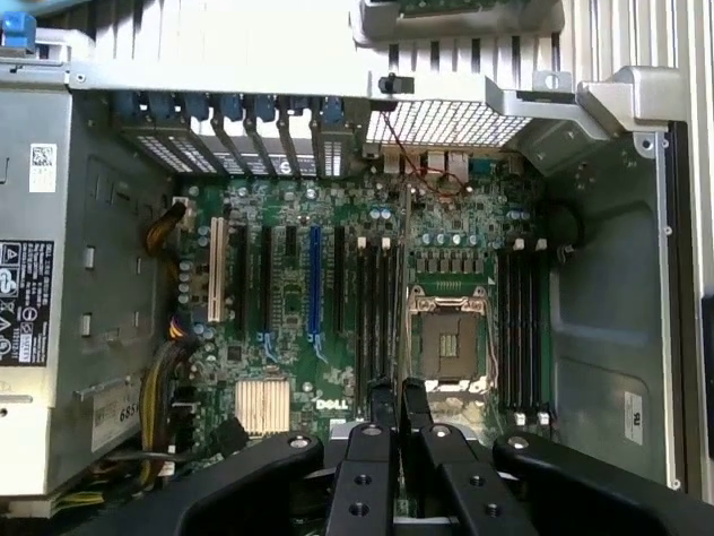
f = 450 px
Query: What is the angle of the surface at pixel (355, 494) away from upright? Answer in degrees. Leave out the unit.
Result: 10
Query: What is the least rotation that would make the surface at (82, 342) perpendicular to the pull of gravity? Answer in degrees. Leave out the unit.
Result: 89
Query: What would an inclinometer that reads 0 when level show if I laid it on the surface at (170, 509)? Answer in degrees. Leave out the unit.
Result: 79
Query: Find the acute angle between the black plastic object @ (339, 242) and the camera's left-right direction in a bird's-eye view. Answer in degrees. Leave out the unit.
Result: 90
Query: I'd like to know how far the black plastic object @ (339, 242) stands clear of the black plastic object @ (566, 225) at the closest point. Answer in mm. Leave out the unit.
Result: 178
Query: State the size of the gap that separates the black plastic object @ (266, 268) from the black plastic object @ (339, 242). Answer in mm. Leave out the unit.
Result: 51
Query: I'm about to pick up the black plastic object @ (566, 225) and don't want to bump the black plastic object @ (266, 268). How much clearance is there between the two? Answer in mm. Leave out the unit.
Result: 240
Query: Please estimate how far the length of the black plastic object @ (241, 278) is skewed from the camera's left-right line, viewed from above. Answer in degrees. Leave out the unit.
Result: 89
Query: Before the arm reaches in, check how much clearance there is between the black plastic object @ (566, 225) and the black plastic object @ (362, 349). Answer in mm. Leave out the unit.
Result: 162
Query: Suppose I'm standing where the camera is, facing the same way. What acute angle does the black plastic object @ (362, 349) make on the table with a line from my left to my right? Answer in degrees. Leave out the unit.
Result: 90
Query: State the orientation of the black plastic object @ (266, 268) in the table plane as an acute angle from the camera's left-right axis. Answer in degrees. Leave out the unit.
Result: 89
